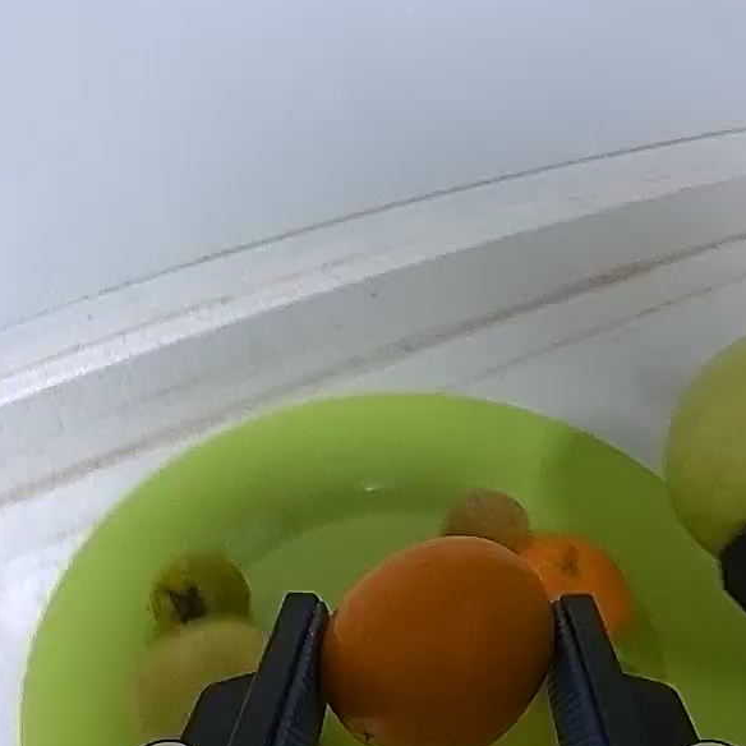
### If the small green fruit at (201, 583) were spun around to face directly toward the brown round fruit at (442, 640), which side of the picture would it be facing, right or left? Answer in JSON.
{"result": "right"}

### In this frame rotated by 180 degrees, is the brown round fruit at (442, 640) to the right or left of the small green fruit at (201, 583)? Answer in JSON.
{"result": "left"}

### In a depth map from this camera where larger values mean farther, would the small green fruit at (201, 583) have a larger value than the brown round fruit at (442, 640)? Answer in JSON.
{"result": "yes"}

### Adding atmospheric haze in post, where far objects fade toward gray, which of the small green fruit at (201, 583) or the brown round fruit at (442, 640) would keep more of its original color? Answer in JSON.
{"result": "the brown round fruit"}

